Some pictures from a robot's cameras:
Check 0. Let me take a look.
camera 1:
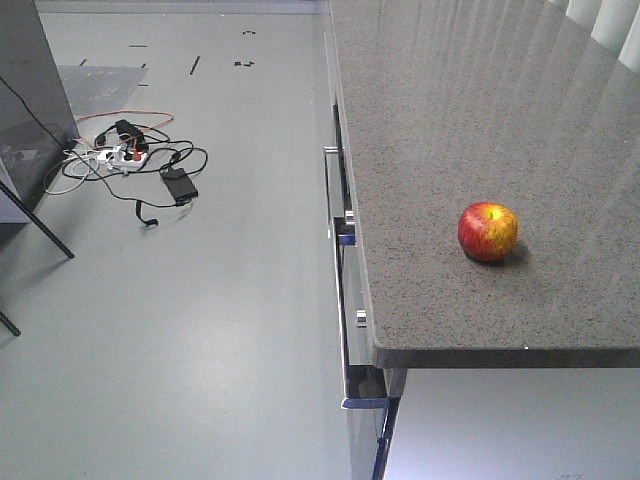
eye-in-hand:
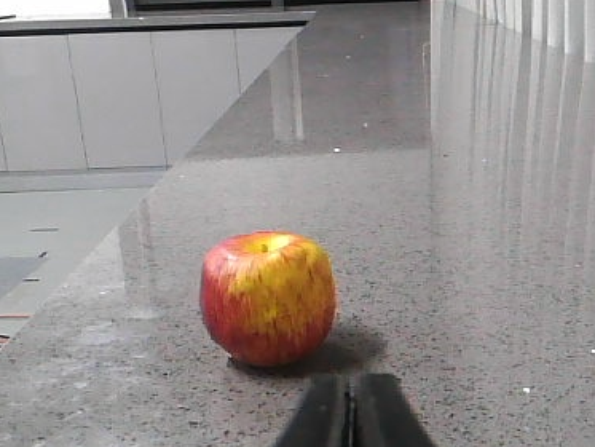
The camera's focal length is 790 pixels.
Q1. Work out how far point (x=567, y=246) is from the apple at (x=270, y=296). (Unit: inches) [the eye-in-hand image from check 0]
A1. 10.8

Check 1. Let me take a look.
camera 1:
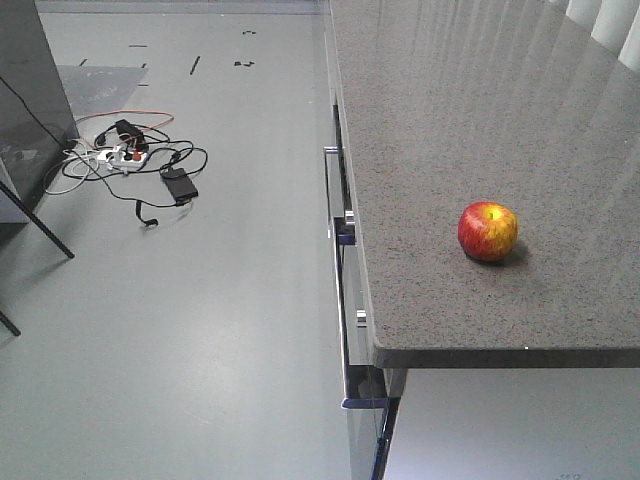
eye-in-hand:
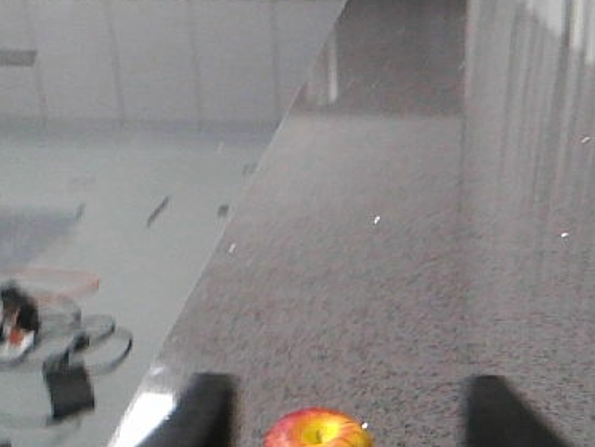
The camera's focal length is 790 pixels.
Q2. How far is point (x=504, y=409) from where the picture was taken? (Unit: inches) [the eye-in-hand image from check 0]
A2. 14.3

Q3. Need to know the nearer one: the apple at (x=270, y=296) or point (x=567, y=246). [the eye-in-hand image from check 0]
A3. apple at (x=270, y=296)

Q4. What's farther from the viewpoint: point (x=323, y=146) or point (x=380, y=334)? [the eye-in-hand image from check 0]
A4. point (x=323, y=146)

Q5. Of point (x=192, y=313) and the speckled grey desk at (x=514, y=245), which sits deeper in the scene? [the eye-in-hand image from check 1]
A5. speckled grey desk at (x=514, y=245)

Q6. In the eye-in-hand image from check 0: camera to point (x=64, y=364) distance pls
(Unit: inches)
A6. 17.5

